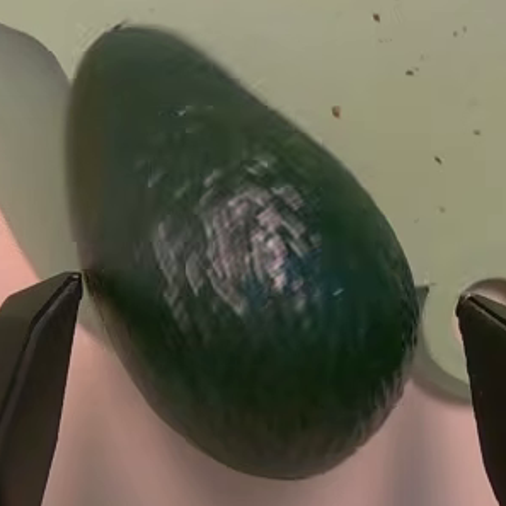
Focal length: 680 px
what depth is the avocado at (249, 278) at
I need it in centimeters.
10.3 cm
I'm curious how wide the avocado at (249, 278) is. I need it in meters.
0.052 m
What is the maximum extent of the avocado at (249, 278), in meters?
0.078 m
